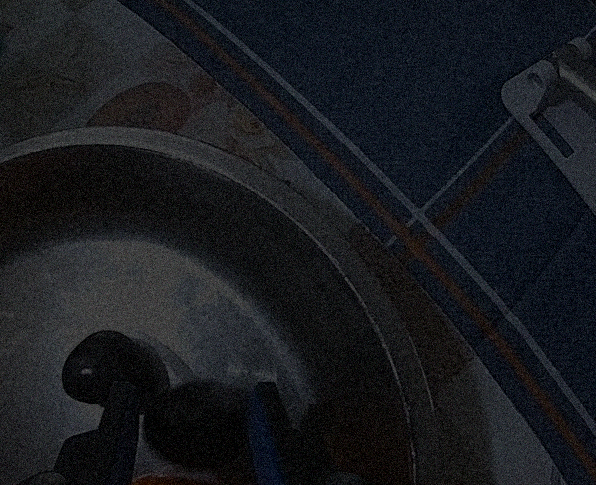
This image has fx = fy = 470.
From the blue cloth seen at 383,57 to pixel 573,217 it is 10.2 cm.
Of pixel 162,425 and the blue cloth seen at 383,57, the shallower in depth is pixel 162,425.
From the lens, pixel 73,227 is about 16.2 cm away.
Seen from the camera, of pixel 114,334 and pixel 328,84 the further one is pixel 328,84.
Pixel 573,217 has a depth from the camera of 16.5 cm.
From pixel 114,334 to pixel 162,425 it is 4.1 cm.
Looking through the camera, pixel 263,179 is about 13.5 cm away.
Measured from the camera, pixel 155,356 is 14.8 cm away.
